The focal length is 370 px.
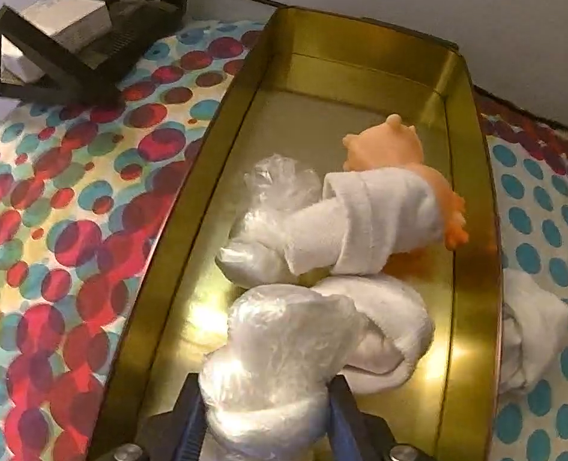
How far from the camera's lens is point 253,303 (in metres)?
0.107

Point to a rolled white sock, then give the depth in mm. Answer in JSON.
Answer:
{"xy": [385, 333], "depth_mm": 147}

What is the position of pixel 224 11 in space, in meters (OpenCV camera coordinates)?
(-0.056, -0.228, 0.325)

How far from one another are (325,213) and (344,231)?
0.012m

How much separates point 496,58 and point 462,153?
162mm

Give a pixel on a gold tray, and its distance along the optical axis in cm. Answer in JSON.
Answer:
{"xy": [475, 291], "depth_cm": 17.8}

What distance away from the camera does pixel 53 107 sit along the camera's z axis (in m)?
0.264

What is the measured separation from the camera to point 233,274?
0.551 feet

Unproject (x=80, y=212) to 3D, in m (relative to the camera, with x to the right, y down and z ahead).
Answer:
(-0.135, -0.016, 0.219)

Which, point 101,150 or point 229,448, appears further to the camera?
point 101,150

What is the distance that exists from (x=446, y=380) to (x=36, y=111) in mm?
373

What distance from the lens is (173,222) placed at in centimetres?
16.8

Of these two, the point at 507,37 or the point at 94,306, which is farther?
the point at 507,37

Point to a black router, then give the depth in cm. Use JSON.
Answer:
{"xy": [132, 34], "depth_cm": 26.9}

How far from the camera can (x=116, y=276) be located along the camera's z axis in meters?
0.201

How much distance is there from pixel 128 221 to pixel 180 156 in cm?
5.8

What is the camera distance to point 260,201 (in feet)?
0.589

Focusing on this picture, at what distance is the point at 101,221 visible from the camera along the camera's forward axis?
21.7 cm

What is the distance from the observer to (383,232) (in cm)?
15.6

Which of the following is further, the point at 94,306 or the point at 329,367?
the point at 94,306

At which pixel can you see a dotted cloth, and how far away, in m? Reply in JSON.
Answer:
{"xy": [42, 242], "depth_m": 0.207}

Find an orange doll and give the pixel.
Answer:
[396,159]
